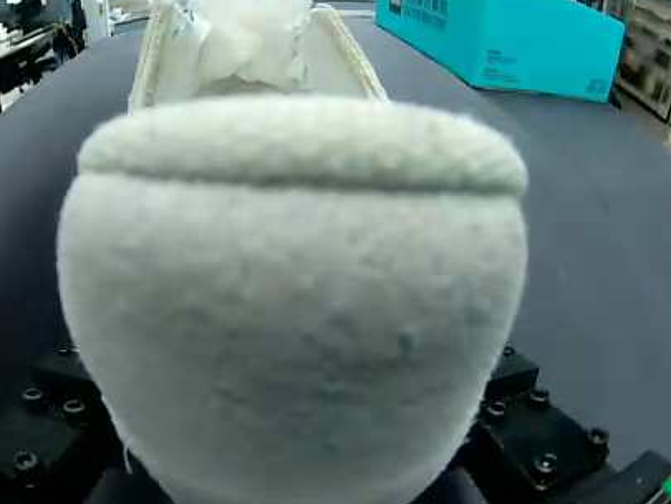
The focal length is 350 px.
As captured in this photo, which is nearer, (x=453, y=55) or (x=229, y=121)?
(x=229, y=121)

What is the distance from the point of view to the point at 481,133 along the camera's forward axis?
0.144 ft

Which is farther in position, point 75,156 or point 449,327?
point 75,156

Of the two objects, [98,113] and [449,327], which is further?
[98,113]

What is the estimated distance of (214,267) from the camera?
39mm

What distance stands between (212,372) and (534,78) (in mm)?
476

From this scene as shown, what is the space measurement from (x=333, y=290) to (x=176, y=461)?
44 millimetres

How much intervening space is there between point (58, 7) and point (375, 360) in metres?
2.505

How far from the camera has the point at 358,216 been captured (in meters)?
0.041

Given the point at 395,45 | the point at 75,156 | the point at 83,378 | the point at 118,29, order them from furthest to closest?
the point at 118,29
the point at 395,45
the point at 75,156
the point at 83,378

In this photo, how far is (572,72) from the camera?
353mm

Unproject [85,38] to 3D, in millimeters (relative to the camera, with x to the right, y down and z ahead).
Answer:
(-1547, -1307, 1452)

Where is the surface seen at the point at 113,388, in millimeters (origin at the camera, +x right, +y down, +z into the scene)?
(-34, 23, 45)

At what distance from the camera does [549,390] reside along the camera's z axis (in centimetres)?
12.4

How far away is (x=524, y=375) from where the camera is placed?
7.3 centimetres

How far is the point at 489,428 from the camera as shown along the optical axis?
0.062 m

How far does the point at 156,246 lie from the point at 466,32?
1.403ft

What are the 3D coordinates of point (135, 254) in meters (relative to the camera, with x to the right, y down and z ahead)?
(-0.025, 0.001, 0.038)

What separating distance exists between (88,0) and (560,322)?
2.282 metres

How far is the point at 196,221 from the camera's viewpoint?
0.039 m

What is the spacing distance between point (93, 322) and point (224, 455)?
29 millimetres

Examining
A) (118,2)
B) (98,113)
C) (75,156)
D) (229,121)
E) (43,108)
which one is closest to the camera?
(229,121)

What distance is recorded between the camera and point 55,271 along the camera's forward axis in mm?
147
